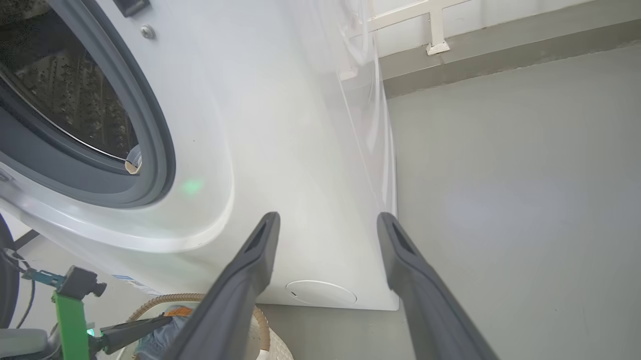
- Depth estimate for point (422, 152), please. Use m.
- It's roughly 0.567 metres from the lens.
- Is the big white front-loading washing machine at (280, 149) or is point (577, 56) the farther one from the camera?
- It's point (577, 56).
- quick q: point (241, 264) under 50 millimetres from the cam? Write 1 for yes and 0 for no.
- 0
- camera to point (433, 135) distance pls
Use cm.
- About 59.0 centimetres.
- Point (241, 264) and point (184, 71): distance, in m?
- Best guess: 0.132 metres.
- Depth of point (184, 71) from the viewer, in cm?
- About 15.0 centimetres from the camera.
